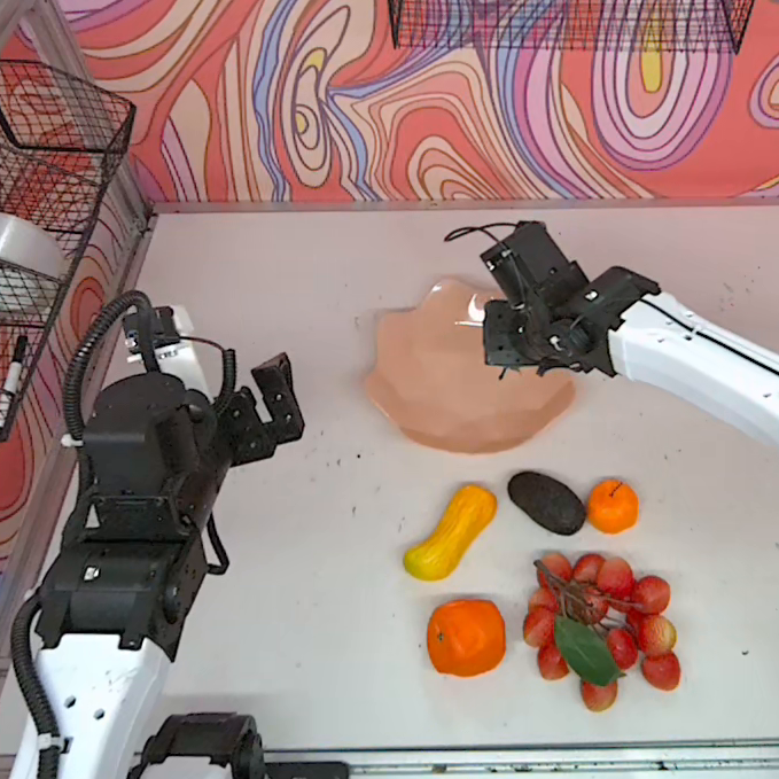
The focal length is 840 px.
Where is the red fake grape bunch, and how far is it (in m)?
(590, 617), 0.816 m
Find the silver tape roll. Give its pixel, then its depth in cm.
(24, 241), 75.6 cm
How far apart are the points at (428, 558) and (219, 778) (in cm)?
28.5
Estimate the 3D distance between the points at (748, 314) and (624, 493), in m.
0.347
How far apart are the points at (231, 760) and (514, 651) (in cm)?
28.9
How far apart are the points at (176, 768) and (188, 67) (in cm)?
82.1
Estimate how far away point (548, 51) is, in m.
1.108
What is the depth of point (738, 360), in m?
0.600
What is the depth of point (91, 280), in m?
1.152
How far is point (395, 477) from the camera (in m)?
0.954
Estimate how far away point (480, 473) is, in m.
0.975
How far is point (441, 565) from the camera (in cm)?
86.3
